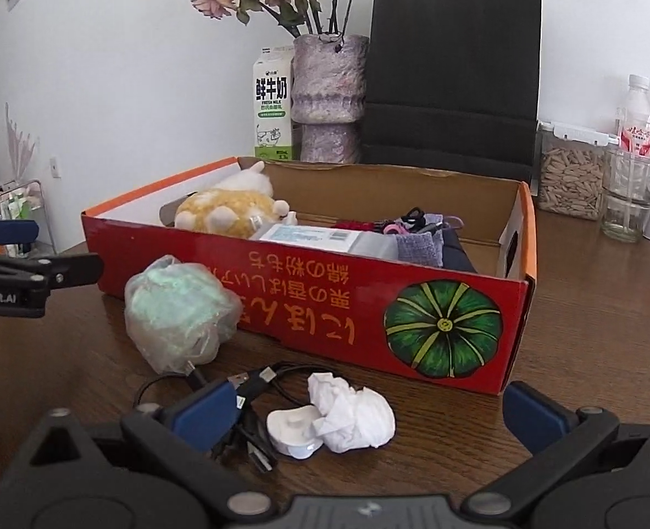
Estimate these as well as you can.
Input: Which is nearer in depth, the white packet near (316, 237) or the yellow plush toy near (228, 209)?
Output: The white packet is closer to the camera.
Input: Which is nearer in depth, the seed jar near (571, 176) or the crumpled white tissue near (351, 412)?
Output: The crumpled white tissue is closer to the camera.
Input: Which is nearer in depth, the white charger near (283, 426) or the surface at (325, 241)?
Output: The white charger near (283, 426) is closer to the camera.
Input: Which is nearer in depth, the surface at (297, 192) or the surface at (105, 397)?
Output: The surface at (105, 397) is closer to the camera.
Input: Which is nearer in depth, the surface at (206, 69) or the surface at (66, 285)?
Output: The surface at (66, 285) is closer to the camera.
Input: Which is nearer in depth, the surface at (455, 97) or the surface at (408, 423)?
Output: The surface at (408, 423) is closer to the camera.
